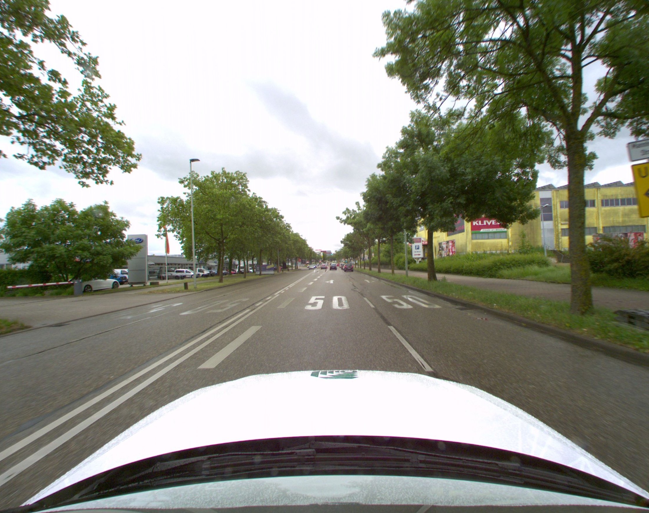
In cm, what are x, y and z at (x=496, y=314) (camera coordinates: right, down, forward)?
(486, 162, 789)

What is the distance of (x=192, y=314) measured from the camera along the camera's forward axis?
9557 mm

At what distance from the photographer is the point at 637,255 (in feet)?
34.5

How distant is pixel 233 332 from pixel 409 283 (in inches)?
566

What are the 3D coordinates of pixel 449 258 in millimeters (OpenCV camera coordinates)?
(14182, 245, 31844)

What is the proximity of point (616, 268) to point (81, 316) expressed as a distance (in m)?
21.8

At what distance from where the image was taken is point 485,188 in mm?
12924

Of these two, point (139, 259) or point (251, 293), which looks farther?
point (139, 259)

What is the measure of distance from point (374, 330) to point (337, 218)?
3834 cm

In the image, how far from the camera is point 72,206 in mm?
20587

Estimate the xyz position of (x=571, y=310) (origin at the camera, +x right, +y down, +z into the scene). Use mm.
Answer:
(5593, 1217, 6282)

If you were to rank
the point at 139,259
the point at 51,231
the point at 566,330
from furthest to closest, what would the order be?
the point at 139,259 > the point at 51,231 > the point at 566,330

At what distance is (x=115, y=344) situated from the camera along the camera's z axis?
6.06 metres

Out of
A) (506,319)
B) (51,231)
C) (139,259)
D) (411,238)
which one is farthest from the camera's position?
(411,238)

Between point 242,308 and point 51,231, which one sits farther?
point 51,231

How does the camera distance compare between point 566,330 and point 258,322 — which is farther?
point 258,322

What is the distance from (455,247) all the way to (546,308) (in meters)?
42.3

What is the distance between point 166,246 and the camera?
103 ft

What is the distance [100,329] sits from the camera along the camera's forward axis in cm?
822

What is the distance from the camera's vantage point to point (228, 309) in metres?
10.2

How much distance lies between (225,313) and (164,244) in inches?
1048

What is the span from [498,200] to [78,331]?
16.0m

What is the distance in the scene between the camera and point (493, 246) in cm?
4495
